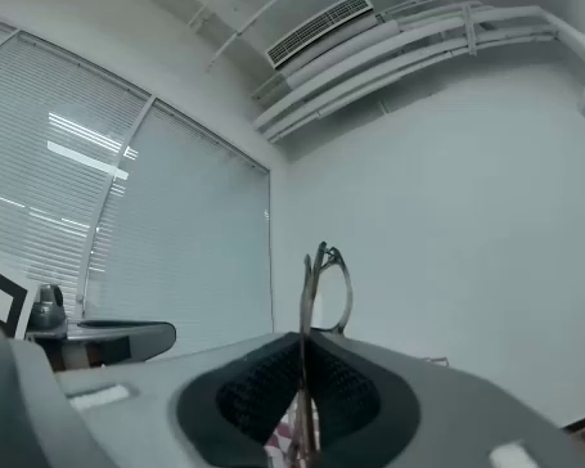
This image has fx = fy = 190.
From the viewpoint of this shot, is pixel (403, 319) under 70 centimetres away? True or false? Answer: False.
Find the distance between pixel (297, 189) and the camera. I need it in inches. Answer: 73.0
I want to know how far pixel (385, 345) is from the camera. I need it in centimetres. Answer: 102.1
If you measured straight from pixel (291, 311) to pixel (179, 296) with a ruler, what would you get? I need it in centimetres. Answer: 88.4
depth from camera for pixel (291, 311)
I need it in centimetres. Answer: 149.4
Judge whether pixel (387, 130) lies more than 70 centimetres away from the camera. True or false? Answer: True.
